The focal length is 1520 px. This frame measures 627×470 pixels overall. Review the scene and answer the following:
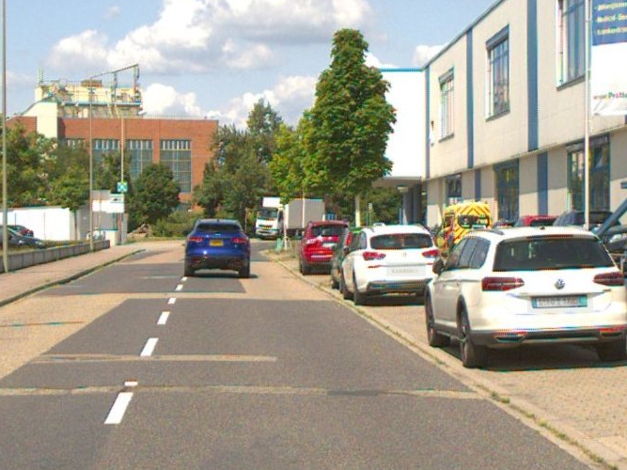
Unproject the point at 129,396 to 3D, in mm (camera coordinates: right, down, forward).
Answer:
(-1601, 1341, 13170)

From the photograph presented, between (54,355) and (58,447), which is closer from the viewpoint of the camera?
(58,447)

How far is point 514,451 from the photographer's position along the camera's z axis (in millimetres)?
10475

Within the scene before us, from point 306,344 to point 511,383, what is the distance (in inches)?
172

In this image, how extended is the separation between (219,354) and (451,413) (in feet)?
18.0

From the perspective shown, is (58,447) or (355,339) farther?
(355,339)

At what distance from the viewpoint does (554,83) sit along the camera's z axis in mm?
54163

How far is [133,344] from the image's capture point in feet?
62.6

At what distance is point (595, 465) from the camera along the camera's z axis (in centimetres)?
1010

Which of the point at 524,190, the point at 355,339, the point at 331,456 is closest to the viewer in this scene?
the point at 331,456

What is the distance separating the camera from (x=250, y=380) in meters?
14.7

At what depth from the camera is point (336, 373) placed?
1548cm

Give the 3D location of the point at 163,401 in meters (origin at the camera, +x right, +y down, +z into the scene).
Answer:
(-1.27, 1.35, 12.85)

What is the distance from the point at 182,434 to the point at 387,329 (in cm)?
1206

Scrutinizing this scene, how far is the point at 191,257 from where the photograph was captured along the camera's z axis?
142ft

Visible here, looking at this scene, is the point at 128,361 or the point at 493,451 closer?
the point at 493,451

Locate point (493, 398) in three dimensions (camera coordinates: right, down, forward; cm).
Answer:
(166, 144, 1411)

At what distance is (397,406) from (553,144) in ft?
140

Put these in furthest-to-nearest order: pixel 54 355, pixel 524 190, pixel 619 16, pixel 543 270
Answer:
pixel 524 190, pixel 619 16, pixel 54 355, pixel 543 270

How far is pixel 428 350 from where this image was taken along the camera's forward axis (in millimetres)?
19371

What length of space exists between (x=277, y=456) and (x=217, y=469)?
0.70 metres

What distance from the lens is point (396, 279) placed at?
2914 centimetres

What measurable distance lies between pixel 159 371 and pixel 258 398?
2.66 m
